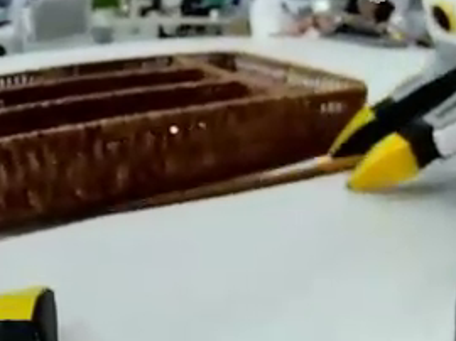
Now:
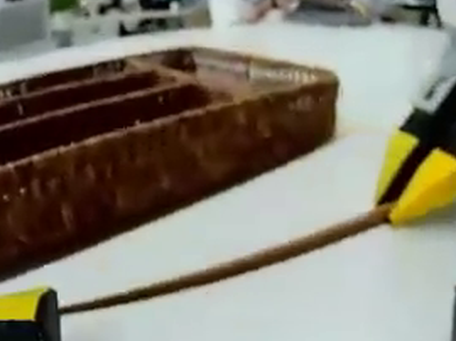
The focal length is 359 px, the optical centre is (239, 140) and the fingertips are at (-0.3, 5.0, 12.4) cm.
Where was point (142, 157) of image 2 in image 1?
[194, 134]
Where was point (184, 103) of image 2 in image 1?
[230, 95]
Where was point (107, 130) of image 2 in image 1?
[165, 108]
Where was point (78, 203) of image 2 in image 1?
[134, 167]
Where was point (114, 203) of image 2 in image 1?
[163, 171]
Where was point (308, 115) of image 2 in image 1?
[338, 116]
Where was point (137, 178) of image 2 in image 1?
[186, 151]
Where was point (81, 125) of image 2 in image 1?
[138, 103]
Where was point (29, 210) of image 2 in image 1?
[89, 167]
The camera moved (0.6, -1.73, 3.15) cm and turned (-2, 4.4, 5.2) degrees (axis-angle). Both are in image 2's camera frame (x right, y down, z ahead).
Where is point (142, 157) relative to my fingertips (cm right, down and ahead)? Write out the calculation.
In image 1: (194, 134)
Lens distortion: small
Corrected for the turn = (194, 134) rotated by (2, -4.4, -5.2) degrees = (165, 127)
Shift in y = 127 - 157 = -30 px
Pixels from centre = 127 - 140 = -13 px
Depth = (focal length * move down - pixels from centre * move ahead) / shift = (359 * (-1.73) - (-13) * 3.15) / (-30) = (-621.07 - (-40.95)) / (-30) = -580.12 / (-30) = 19.3 cm
Right of the camera: about -5.4 cm
Down from the camera: about 1.0 cm
Offset = (right, down, depth) - fingertips = (-5.4, 1.0, 19.3) - (-0.3, 5.0, 12.4) = (-5.1, -4.0, 6.9) cm
Between the fingers? no
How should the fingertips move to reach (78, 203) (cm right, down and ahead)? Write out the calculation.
In image 1: (134, 167)
Lens distortion: too large to triangulate
Depth: about 16.9 cm
Right of the camera: about -8.3 cm
Down from the camera: about 3.2 cm
Offset = (right, down, depth) - fingertips = (-8.3, 3.2, 16.9) - (-0.3, 5.0, 12.4) = (-8.0, -1.8, 4.5) cm
Between the fingers? no
